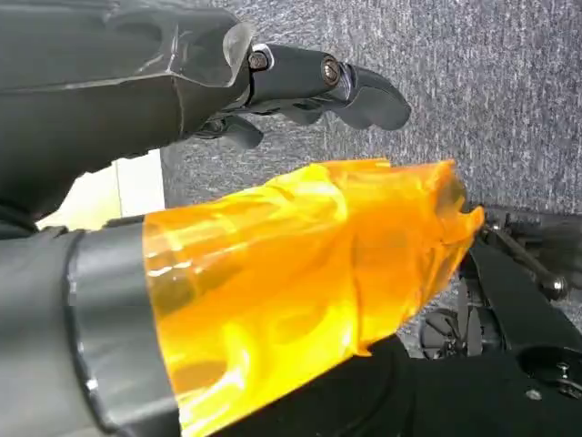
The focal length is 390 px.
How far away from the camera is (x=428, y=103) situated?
1.897 ft

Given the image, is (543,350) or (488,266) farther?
(488,266)

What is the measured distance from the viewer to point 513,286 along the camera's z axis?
0.32m

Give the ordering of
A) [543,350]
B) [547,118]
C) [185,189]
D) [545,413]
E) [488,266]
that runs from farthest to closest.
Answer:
[185,189], [547,118], [488,266], [543,350], [545,413]

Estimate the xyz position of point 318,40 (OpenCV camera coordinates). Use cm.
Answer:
(5.0, -31.8, 69.4)

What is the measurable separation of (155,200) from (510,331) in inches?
37.45

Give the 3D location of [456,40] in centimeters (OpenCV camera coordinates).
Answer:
(23.5, -25.3, 54.2)

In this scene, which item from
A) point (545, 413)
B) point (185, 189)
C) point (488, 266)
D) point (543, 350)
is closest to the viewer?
point (545, 413)

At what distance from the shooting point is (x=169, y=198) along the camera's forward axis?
1.04 meters

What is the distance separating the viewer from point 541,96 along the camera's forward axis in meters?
0.48

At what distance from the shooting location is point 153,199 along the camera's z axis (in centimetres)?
104.7

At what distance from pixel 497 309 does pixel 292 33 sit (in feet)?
2.06

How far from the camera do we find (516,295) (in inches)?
11.72

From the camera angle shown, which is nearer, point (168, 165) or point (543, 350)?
point (543, 350)

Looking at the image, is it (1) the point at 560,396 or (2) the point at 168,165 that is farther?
(2) the point at 168,165

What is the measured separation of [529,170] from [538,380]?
1.250 feet

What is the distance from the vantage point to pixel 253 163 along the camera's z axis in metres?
0.83

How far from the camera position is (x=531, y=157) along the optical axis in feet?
1.64

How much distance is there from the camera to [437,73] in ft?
1.85

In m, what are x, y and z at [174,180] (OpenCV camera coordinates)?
(-0.299, -0.097, 1.018)

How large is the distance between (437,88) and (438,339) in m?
0.40

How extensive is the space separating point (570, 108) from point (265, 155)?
52.3cm

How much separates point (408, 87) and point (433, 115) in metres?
0.06
